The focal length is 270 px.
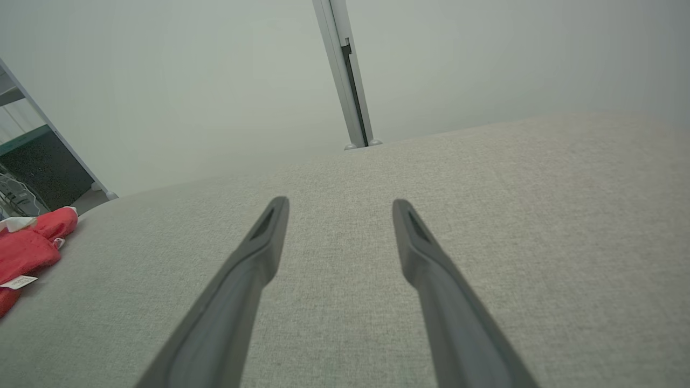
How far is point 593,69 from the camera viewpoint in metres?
0.549

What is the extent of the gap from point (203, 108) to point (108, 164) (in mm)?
506

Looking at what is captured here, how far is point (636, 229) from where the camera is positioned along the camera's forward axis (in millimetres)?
190

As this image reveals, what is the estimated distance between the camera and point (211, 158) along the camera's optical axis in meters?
0.839

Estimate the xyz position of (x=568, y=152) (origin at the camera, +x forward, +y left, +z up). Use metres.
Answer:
(0.287, -0.251, 0.042)

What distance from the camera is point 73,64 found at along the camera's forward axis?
0.720 meters

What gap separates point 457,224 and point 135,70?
0.905 metres

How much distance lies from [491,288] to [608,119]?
0.332m

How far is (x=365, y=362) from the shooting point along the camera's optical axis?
0.167m

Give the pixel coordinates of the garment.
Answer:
[27,248]

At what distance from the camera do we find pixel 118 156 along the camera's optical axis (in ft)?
2.946

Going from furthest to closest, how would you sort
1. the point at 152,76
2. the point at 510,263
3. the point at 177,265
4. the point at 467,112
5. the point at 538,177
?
the point at 152,76
the point at 467,112
the point at 177,265
the point at 538,177
the point at 510,263

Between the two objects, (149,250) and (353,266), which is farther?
(149,250)

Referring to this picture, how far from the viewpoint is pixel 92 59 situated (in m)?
0.706

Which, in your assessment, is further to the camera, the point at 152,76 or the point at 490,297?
the point at 152,76

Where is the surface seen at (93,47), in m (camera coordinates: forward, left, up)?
(0.686, 0.686, 0.392)

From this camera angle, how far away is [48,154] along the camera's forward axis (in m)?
1.550

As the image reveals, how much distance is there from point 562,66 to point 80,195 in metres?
2.537
